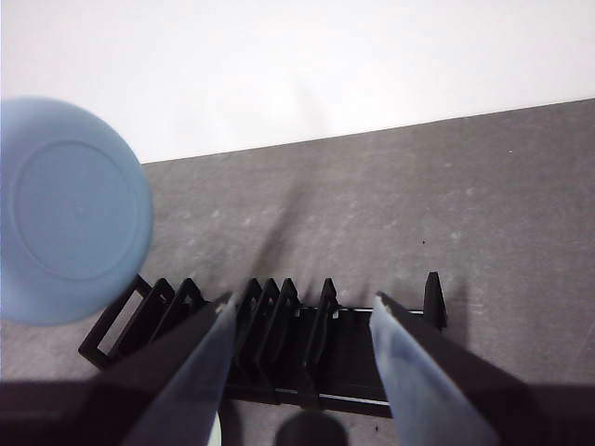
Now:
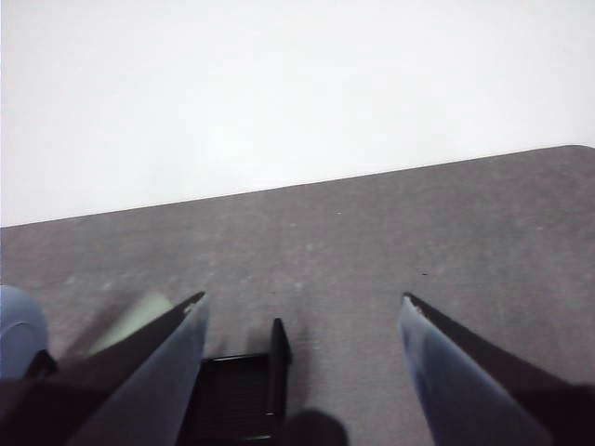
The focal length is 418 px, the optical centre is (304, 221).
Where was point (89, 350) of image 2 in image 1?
[231, 283]
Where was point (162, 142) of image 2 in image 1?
[304, 71]
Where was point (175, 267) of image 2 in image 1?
[313, 206]
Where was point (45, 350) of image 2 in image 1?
[190, 279]
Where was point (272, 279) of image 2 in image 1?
[422, 226]
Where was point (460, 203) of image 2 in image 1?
out of view
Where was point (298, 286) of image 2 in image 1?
[455, 237]
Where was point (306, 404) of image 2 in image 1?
hidden
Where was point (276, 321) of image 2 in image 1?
[431, 275]
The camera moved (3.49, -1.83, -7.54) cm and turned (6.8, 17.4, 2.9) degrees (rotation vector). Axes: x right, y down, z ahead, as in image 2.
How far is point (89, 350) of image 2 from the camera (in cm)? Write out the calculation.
Same point in image 1: (231, 283)
Lens distortion: small
With the camera's turn undone = (231, 283) rotated by (-6.8, -17.4, -2.9) degrees = (89, 353)
Parallax in y = 353 - 350 = 3 px, too small to triangulate
Depth by eye ≈ 60.8 cm
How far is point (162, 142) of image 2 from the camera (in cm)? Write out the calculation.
Same point in image 1: (304, 71)
Lens distortion: small
With the camera's turn undone = (304, 71) rotated by (-6.8, -17.4, -2.9) degrees = (169, 123)
Parallax in y = 123 - 142 = -19 px
Pixels from centre = 123 - 221 = -98 px
Depth = (focal length * move down - pixels from centre * move ahead) / parallax = (418 * (-1.83) - (-98) * (-7.54)) / (-19) = (-764.94 - 738.92) / (-19) = -1503.86 / (-19) = 79.2 cm
